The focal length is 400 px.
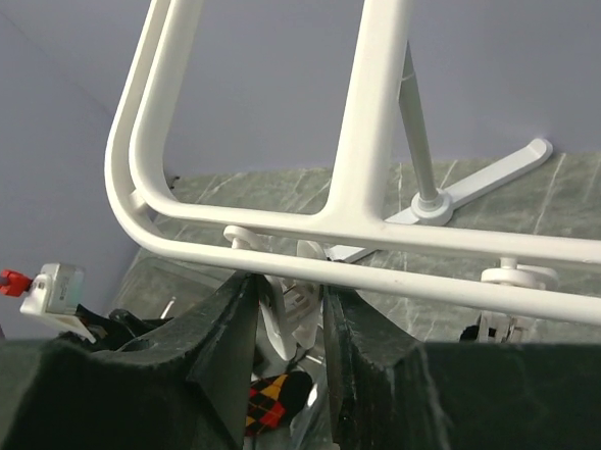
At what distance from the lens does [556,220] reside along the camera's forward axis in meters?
0.527

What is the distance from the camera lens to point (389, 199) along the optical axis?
2.176 ft

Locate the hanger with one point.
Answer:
[366, 113]

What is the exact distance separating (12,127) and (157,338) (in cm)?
80.8

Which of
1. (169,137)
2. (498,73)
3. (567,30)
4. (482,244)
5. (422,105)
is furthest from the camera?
(169,137)

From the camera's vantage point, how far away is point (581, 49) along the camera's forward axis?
0.457m

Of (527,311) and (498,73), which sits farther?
(498,73)

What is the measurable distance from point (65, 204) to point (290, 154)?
0.450 meters

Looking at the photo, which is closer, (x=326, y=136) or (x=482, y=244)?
(x=482, y=244)

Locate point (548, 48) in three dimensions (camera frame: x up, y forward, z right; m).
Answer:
(0.210, 0.467, 0.295)

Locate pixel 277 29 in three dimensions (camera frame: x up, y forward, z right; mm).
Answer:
(274, 557, -33)

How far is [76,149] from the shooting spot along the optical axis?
80.2cm

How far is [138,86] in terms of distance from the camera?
0.163 m

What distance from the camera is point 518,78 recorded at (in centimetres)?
50.9

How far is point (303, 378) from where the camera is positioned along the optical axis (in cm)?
50.1

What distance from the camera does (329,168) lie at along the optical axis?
30.10 inches

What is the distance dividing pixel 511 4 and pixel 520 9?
1.3 cm

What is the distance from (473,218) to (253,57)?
41.0 cm
